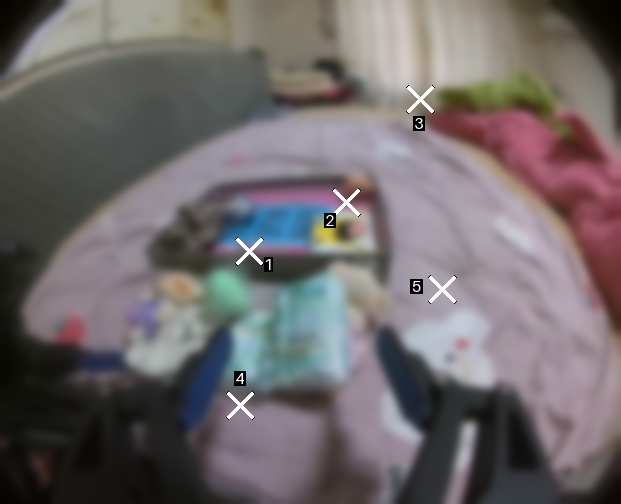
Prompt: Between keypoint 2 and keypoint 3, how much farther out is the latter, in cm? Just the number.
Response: 157.2

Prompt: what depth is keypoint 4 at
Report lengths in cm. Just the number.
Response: 15.2

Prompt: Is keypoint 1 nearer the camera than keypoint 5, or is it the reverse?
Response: keypoint 5

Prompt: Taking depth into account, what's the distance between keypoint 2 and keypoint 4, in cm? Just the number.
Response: 32.3

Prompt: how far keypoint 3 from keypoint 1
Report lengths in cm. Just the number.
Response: 279.1

